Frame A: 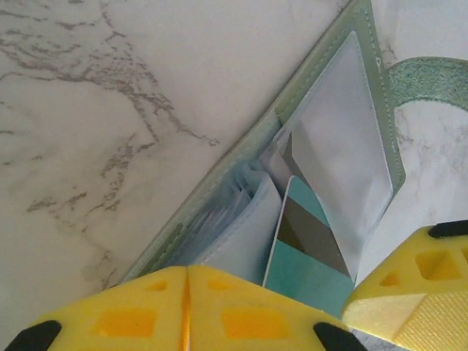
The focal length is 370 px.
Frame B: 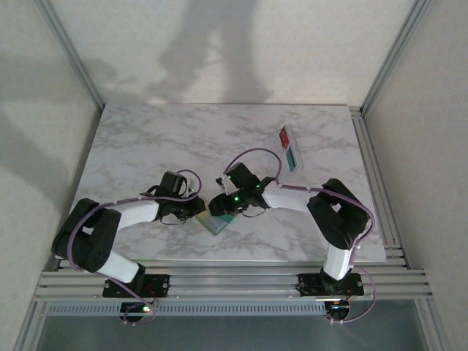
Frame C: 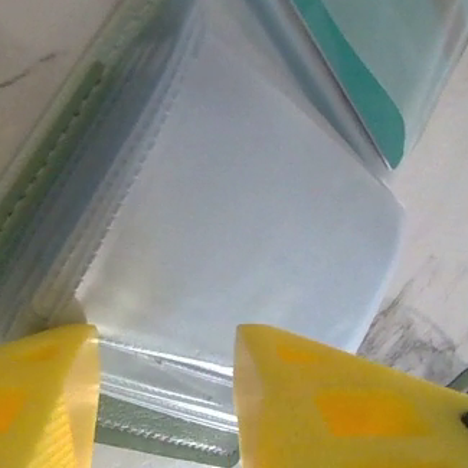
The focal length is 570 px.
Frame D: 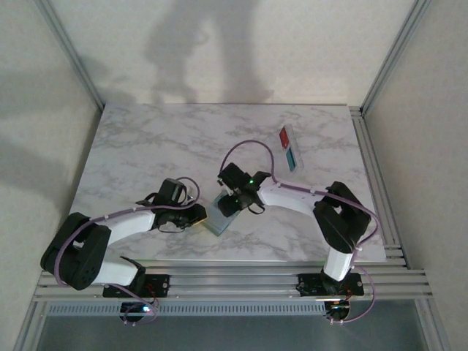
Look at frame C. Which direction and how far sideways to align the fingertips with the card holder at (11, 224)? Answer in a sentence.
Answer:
The lateral move that lines the hand up with the card holder at (11, 224) is 24 mm left.
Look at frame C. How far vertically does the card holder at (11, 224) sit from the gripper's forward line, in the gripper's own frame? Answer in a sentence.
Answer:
In the eye-in-hand camera, the up/down gap between the gripper's aim and the card holder at (11, 224) is 24 mm up.
